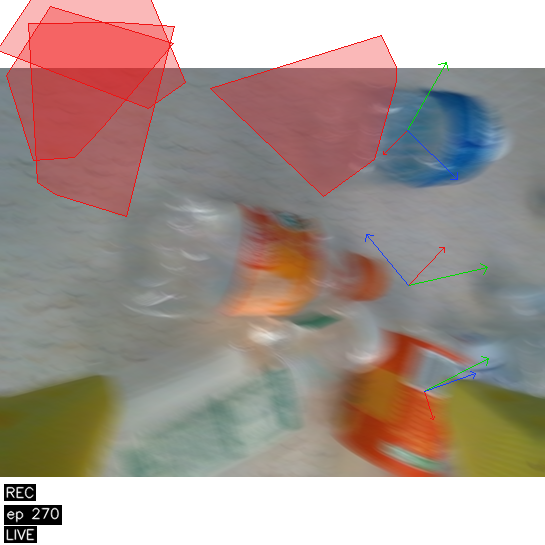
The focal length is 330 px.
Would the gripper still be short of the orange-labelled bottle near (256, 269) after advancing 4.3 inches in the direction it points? No.
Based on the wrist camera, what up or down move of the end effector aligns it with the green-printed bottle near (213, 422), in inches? Down by 1.6 inches.
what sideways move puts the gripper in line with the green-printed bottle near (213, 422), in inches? Left by 1.0 inches.
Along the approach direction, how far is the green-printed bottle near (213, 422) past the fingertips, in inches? Roughly 0.9 inches.
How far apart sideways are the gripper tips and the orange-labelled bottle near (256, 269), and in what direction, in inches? Left by 0.4 inches.
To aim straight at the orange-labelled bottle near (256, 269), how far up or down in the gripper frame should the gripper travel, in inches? Up by 0.3 inches.
